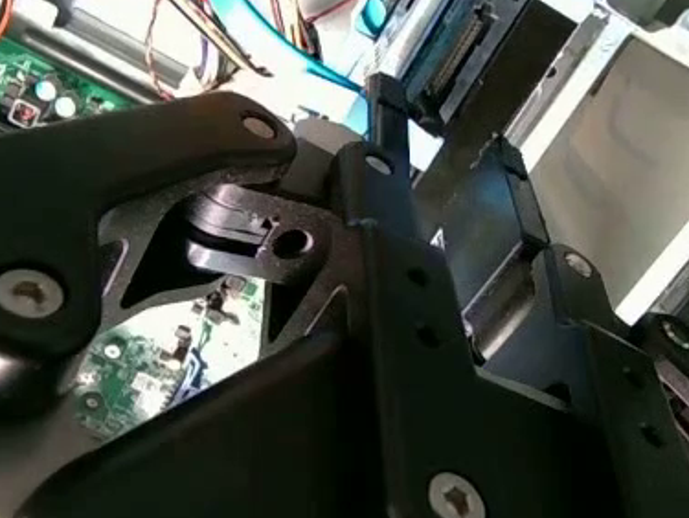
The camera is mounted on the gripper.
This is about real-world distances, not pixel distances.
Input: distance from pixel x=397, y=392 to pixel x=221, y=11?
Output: 10.3 centimetres
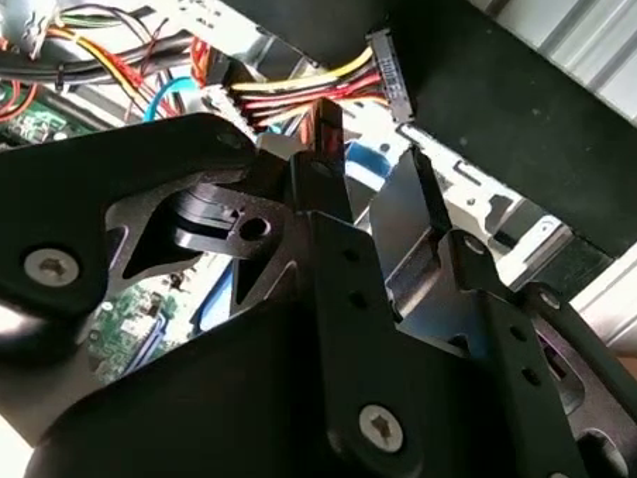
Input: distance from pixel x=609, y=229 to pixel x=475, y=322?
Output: 10.0 centimetres
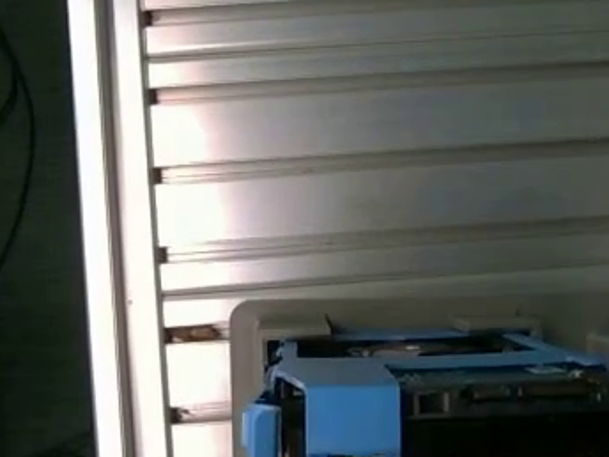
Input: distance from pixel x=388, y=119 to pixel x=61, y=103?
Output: 95.7 centimetres
